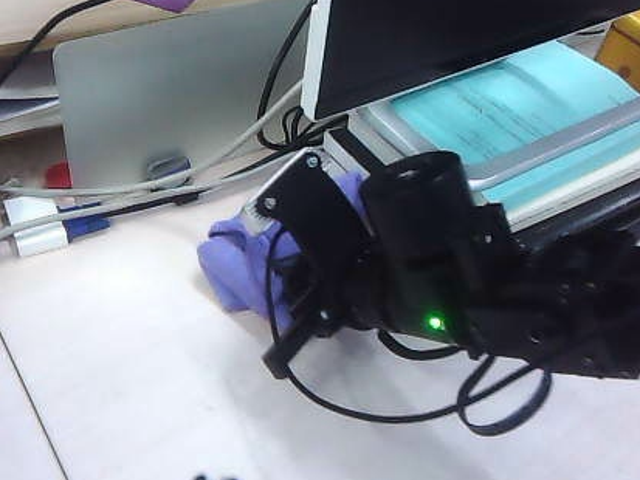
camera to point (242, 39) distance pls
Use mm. 595
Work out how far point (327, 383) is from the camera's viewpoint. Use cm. 52.3
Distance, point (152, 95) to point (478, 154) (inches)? 10.8
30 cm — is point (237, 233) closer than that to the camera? no
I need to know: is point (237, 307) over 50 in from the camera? no
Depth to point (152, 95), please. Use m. 0.581
